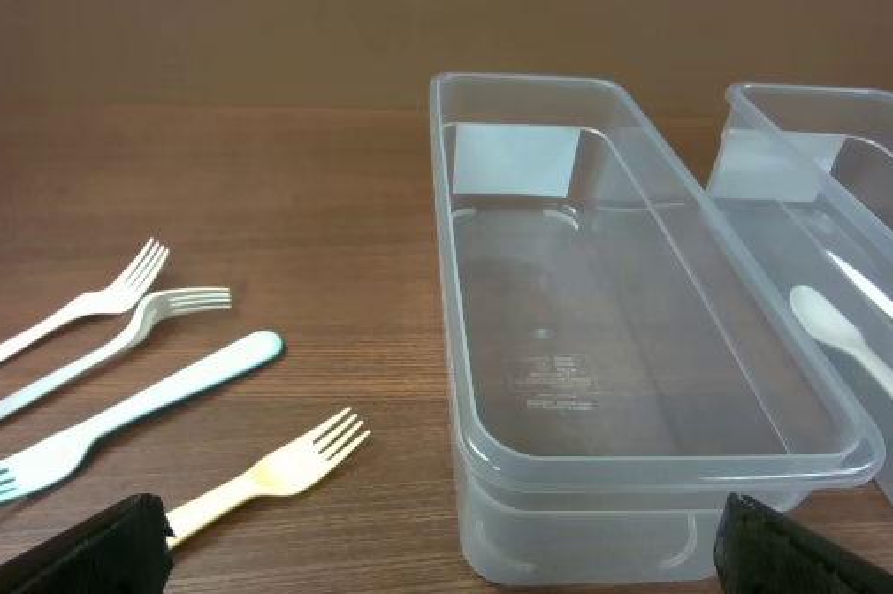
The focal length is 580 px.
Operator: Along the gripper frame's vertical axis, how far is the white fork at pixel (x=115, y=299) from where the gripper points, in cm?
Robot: down by 7
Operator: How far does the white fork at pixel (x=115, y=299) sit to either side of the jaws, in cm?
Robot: left by 20
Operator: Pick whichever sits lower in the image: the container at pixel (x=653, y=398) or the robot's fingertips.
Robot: the robot's fingertips
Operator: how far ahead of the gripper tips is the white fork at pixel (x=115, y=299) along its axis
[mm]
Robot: 239
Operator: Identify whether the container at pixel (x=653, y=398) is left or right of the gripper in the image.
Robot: right
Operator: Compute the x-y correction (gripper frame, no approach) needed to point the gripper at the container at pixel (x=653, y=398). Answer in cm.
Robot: right by 11, then down by 10
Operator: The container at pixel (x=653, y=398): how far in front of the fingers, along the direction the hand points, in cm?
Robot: 19
